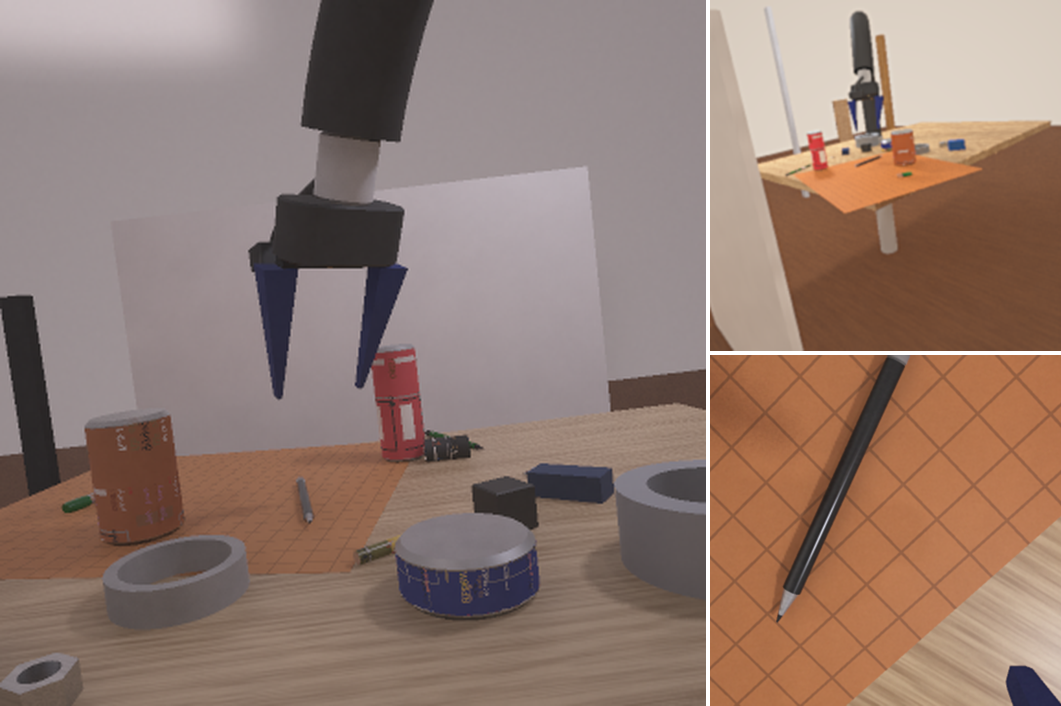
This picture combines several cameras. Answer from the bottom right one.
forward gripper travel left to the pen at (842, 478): 11.0 centimeters.
